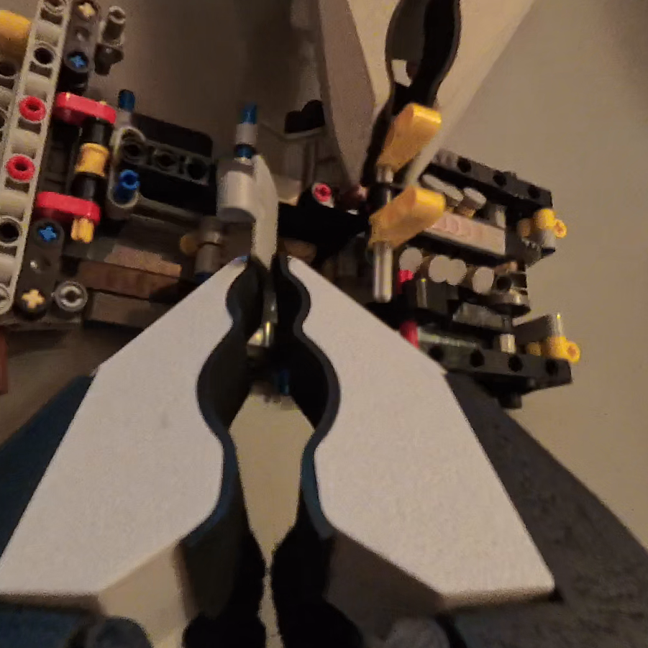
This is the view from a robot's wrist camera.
Tell me how far into the scene the surface at 180,123 sits, measured from the camera.
Options: 31.9 cm | 11.0 cm | 54.5 cm | 18.7 cm
18.7 cm
Tell me how far into the scene the surface at 388,13 sits, measured from the camera.
Options: 14.5 cm | 25.7 cm | 8.1 cm | 45.8 cm
14.5 cm
Tell me how far into the scene the surface at 420,219 sits, measured from the camera.
Options: 34.5 cm | 13.8 cm | 21.8 cm
13.8 cm
